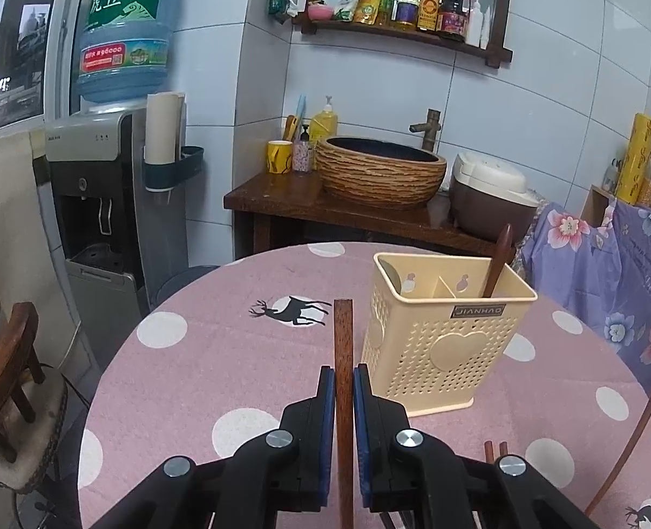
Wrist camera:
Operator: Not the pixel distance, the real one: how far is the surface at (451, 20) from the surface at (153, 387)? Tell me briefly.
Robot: Close to 46.8 in.
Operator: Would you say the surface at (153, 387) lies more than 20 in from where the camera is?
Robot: no
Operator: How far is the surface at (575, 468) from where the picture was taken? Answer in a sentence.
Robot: It's about 9.2 in away.
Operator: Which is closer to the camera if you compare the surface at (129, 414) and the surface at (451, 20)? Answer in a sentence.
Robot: I'd say the surface at (129, 414).
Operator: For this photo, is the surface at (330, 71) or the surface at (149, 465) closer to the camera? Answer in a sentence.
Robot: The surface at (149, 465) is nearer.
